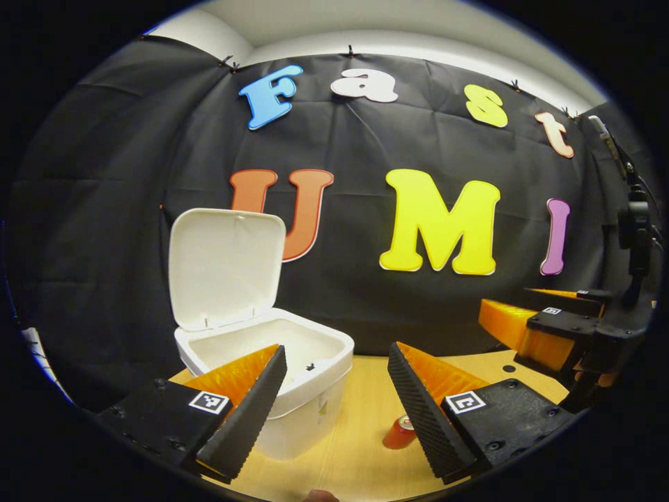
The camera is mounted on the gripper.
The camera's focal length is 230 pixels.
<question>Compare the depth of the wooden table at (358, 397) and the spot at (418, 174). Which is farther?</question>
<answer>The spot at (418, 174).</answer>
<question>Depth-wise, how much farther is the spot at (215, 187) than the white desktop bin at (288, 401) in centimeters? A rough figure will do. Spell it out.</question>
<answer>Forty-three centimetres.</answer>
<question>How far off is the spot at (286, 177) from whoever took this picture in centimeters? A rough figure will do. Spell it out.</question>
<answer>Sixty centimetres.</answer>
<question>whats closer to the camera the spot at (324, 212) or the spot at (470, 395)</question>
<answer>The spot at (470, 395).</answer>
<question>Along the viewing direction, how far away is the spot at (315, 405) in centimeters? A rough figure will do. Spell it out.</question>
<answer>Twenty-three centimetres.</answer>
